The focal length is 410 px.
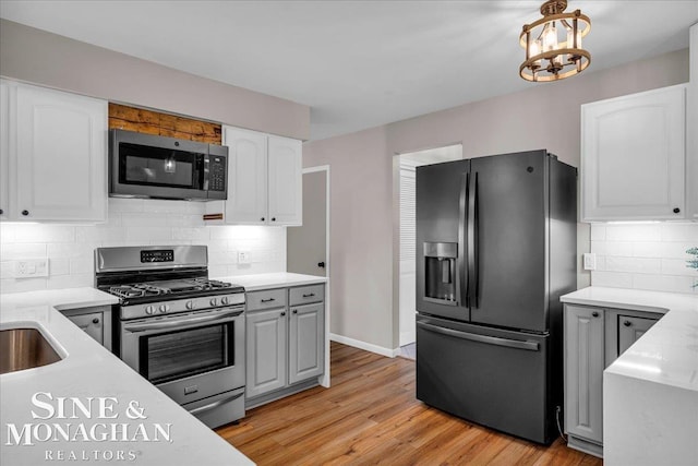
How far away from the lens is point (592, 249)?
295cm

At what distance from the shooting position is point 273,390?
10.2 feet

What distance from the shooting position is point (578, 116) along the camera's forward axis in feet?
9.96

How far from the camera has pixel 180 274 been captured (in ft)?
10.2

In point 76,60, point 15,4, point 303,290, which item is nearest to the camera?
point 15,4

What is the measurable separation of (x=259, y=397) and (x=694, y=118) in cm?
331

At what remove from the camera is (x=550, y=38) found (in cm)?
190

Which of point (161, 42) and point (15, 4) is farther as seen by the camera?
point (161, 42)

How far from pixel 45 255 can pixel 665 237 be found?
13.1 ft

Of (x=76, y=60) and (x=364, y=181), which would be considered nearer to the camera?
(x=76, y=60)

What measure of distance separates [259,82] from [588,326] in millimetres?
2847

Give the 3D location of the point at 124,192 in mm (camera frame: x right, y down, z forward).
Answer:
(-1438, -259, 2623)

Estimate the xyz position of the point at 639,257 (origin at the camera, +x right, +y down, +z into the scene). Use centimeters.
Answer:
(197, 16, 277)

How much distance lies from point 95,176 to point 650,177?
341cm

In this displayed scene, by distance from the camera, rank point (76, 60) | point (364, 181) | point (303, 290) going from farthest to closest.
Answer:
1. point (364, 181)
2. point (303, 290)
3. point (76, 60)

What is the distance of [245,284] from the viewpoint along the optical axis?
307 cm

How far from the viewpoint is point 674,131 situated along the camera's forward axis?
2383mm

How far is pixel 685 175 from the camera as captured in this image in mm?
2354

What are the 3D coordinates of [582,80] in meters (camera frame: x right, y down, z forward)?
(1.74, -1.13, 3.04)

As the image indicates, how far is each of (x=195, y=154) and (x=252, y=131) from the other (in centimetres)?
59

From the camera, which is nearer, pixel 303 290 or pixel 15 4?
pixel 15 4

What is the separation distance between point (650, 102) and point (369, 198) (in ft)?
8.76

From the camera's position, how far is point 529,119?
130 inches
